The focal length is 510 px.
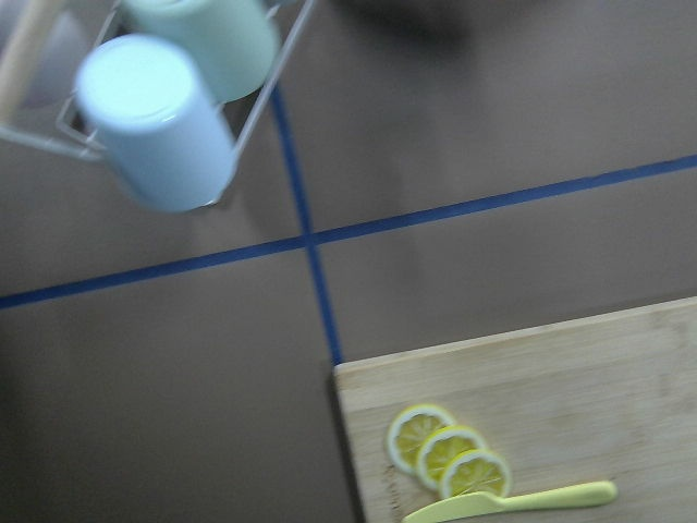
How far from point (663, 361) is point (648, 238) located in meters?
0.100

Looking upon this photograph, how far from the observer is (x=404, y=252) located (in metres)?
0.413

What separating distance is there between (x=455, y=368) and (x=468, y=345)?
0.021 metres

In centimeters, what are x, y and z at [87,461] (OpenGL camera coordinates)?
(-22.1, -16.6, -42.7)

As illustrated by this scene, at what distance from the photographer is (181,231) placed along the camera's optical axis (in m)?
0.411

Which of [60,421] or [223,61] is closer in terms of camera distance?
[223,61]

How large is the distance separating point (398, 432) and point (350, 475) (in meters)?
0.062

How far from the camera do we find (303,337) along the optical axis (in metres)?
0.418

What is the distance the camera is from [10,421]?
1.390 ft

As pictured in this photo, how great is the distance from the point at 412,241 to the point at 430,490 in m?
0.204

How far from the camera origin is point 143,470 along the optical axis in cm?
42.7

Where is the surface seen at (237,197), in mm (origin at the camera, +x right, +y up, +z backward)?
(-90, 54, -409)

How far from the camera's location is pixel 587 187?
40.9cm

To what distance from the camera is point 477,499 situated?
404 mm

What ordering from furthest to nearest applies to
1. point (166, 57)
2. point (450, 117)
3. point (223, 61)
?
point (450, 117), point (223, 61), point (166, 57)

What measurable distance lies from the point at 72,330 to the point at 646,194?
1.581 feet

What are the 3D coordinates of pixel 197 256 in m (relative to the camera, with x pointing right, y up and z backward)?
(-0.123, 0.006, -0.413)

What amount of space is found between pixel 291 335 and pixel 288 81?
0.204m

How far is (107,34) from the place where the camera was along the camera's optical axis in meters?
0.394

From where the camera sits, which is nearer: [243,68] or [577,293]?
[243,68]

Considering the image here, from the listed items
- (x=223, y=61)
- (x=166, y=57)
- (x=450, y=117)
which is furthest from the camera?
(x=450, y=117)

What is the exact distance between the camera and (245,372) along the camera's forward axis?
16.56 inches
